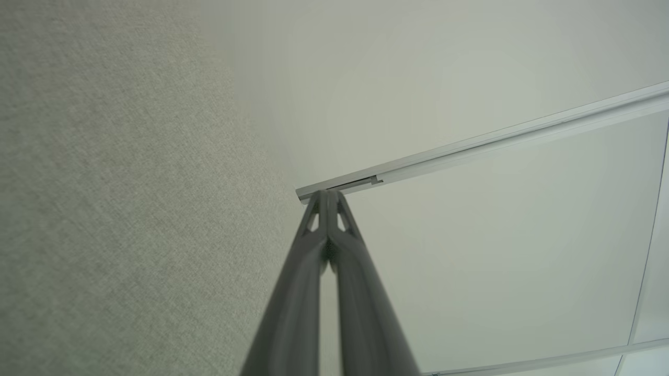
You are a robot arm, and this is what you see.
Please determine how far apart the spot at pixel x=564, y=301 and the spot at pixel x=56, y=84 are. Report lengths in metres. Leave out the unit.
1.207
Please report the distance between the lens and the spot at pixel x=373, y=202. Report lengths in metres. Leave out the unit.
0.782
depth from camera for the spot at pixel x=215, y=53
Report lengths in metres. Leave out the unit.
0.323
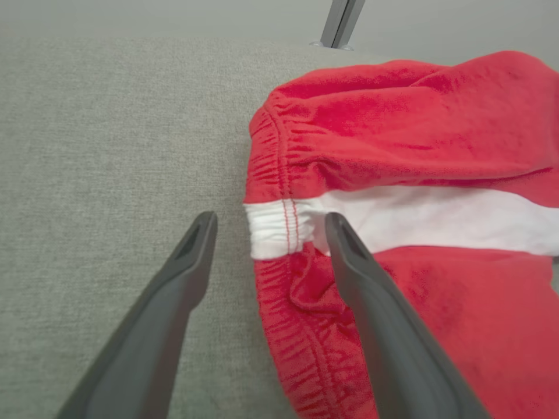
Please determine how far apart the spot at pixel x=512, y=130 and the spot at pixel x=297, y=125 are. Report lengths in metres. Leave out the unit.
0.121
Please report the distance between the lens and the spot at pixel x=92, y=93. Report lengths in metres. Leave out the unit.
0.194
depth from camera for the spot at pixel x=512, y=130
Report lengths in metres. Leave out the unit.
0.151
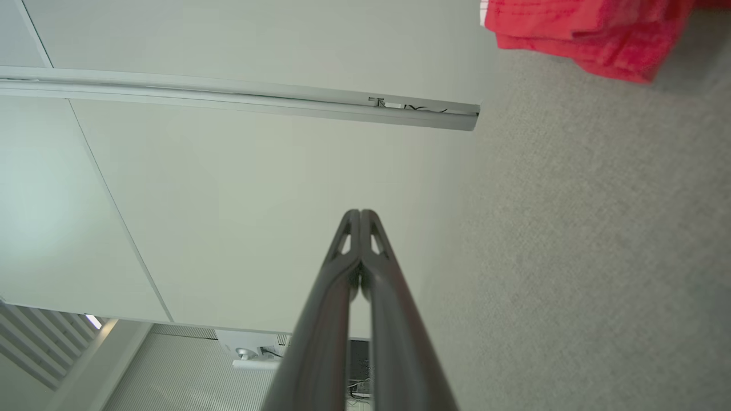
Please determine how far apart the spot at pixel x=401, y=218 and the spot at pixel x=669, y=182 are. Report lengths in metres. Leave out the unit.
0.726
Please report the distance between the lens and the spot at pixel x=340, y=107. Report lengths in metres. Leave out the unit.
0.662
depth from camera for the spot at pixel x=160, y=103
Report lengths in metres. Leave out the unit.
0.656
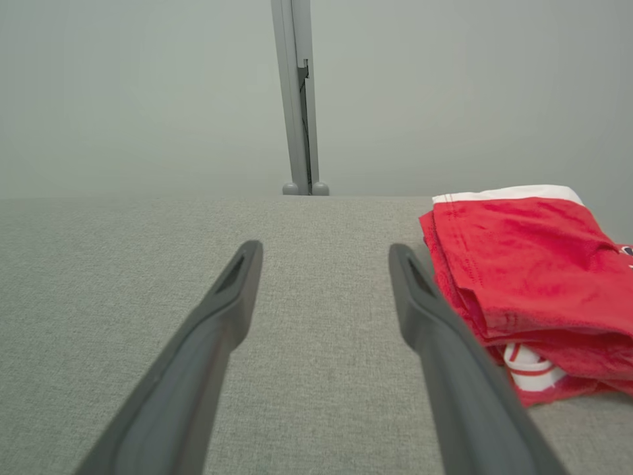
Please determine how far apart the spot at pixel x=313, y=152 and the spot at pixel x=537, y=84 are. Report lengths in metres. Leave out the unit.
0.449
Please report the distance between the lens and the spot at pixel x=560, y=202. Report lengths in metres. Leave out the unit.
0.259
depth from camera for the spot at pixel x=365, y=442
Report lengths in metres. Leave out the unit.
0.192
